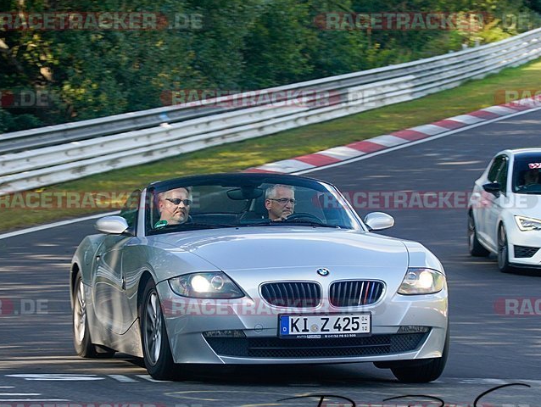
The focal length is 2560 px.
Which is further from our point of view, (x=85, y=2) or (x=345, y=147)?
(x=85, y=2)

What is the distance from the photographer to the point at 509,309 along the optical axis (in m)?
24.2

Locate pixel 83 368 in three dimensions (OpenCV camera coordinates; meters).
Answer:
(-1.29, 1.14, 17.65)

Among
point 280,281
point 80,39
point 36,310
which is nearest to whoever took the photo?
point 280,281

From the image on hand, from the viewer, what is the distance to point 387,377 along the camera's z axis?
654 inches

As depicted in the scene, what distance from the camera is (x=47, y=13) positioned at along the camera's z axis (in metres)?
61.2

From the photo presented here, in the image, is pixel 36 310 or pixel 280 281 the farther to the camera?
pixel 36 310

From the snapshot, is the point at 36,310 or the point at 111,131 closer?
the point at 36,310

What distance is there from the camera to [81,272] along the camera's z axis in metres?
19.7

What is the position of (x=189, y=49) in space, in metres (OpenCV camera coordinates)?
(-2.15, -4.09, 68.03)

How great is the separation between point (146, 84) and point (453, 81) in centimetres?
1125

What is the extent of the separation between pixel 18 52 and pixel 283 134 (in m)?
11.2

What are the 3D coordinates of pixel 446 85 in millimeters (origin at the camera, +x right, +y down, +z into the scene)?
(4884, -3283, 71094)

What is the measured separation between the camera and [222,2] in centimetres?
6998

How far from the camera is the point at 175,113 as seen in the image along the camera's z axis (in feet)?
171

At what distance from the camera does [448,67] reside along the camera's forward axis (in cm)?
7147

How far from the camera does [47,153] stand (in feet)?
144

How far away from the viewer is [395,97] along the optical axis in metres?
65.6

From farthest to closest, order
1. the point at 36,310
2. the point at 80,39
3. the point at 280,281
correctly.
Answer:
the point at 80,39
the point at 36,310
the point at 280,281

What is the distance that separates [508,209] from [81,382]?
1509 centimetres

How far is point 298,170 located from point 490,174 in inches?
473

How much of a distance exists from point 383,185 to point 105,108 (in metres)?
20.1

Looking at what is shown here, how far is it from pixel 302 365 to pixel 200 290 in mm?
2646
